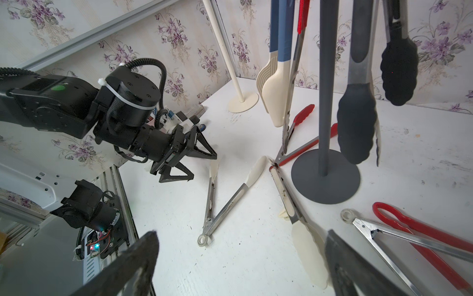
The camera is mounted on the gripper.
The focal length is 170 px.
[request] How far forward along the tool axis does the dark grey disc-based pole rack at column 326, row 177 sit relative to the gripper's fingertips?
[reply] approx. 0.246 m
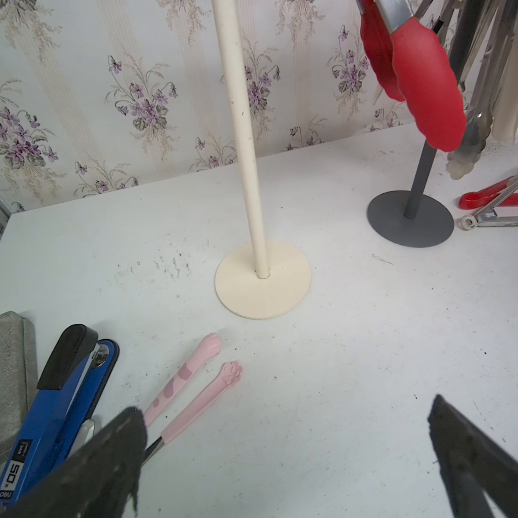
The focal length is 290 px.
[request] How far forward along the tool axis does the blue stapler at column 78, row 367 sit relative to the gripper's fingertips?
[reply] approx. 0.157 m
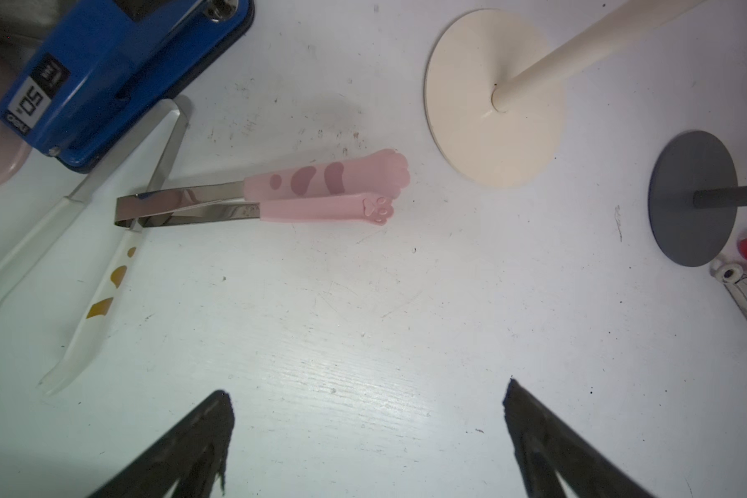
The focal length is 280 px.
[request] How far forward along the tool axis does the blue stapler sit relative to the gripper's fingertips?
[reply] approx. 0.107 m
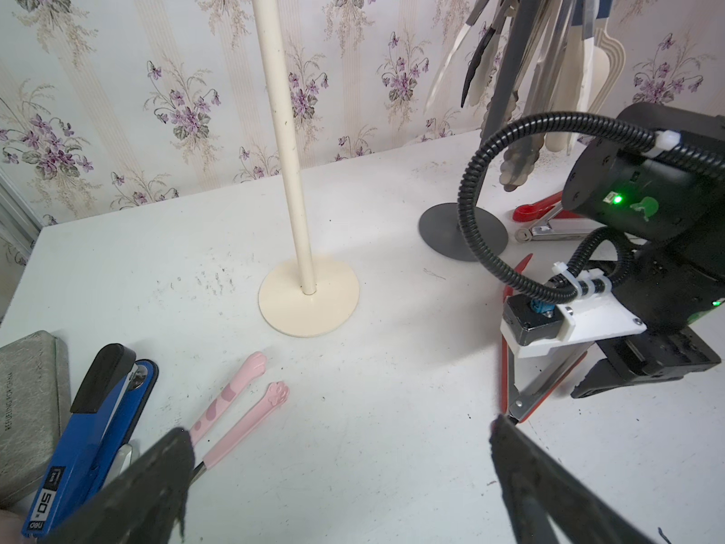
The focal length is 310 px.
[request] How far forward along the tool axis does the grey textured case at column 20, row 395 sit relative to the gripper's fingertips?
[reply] approx. 0.156 m
